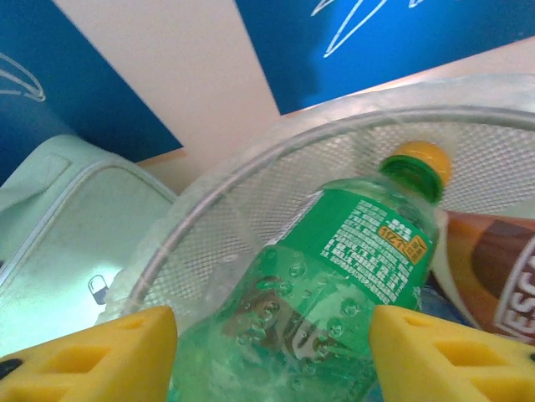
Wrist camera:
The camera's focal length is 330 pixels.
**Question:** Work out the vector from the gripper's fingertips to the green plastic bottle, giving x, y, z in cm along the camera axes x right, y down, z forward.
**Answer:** 0.4, 1.1, 1.5

